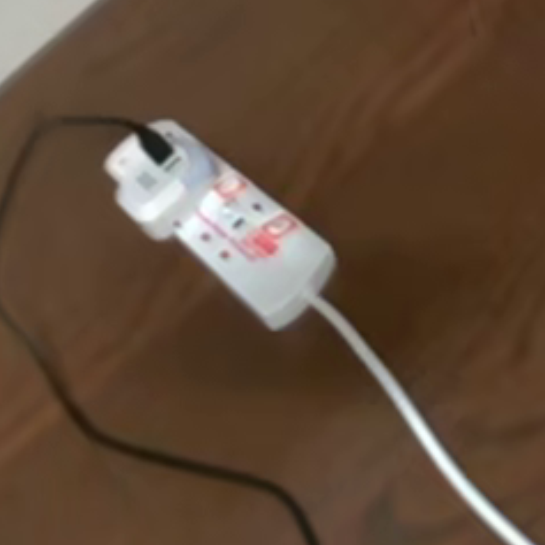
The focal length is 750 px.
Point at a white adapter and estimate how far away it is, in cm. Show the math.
Pixel: (189, 198)
Edge pixels: (193, 251), (248, 180)
Apparent size = √((248 − 193)² + (251 − 180)²) = 90 px
True size ≈ 6.4 cm
Distance = focal length × true size / apparent size = 750 × 6.4 / 90 = 53.3 cm
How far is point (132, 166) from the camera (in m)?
0.53
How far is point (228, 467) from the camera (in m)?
0.46
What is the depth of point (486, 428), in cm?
40.8
